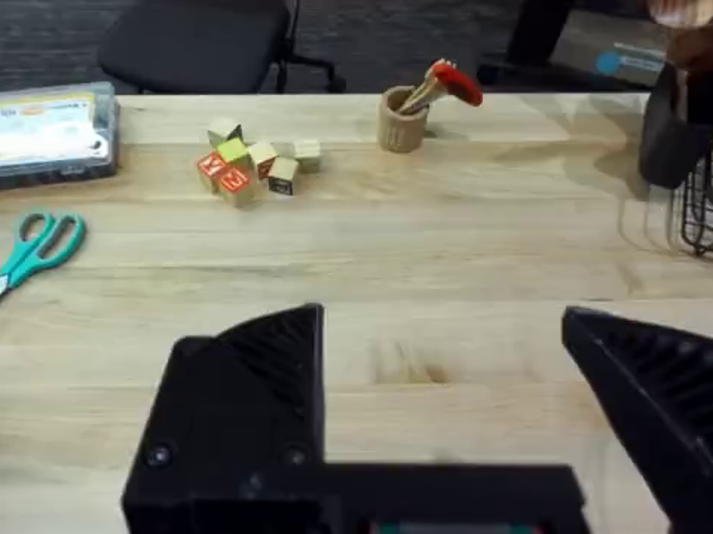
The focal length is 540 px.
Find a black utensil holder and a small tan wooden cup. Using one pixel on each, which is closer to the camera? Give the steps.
Black utensil holder: at (676, 141), depth ≈ 56.2 cm
Small tan wooden cup: at (398, 126), depth ≈ 64.9 cm
Comparison: 56.2 < 64.9
Closer: black utensil holder
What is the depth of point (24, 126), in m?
0.660
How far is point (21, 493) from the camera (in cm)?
49.1
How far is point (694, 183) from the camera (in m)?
0.658
